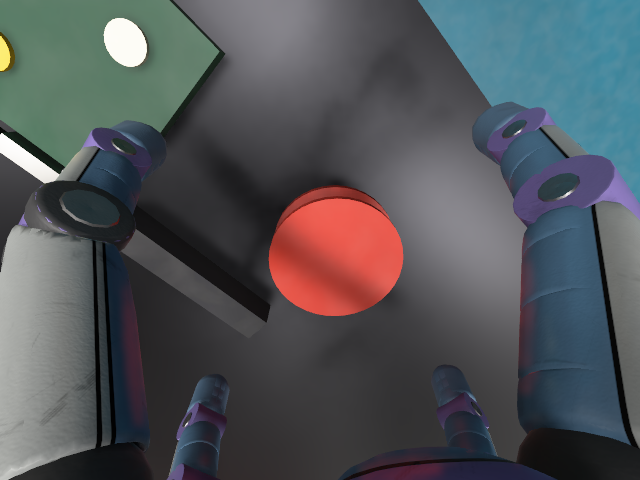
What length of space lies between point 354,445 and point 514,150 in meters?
0.356

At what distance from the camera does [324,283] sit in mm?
211

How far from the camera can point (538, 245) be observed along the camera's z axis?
68 millimetres

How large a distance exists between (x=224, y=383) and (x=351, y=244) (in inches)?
4.87

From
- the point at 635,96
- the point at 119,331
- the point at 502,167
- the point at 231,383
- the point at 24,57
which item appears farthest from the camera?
the point at 635,96

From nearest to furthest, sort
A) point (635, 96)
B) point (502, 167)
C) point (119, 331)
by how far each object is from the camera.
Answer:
point (119, 331)
point (502, 167)
point (635, 96)

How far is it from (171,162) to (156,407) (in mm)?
257

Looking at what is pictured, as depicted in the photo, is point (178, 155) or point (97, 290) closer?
point (97, 290)

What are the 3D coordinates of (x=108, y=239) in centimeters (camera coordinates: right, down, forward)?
(-5.1, 0.0, 7.3)

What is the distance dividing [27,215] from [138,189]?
37mm

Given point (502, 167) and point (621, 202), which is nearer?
point (621, 202)

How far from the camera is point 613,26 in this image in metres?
0.923

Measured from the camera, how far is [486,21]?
3.005 feet

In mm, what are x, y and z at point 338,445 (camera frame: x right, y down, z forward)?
(21, 230, 341)

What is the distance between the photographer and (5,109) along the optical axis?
179 millimetres

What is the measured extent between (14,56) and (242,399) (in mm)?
310

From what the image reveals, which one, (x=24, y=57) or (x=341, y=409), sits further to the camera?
(x=341, y=409)

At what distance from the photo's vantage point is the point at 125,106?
178mm

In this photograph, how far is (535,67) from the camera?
969 mm

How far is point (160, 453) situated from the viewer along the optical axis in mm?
345

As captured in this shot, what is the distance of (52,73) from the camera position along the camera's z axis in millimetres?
171

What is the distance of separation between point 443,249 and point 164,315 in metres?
0.237

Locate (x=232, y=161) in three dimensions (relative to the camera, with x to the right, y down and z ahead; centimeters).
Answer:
(-5.9, -5.3, 20.4)
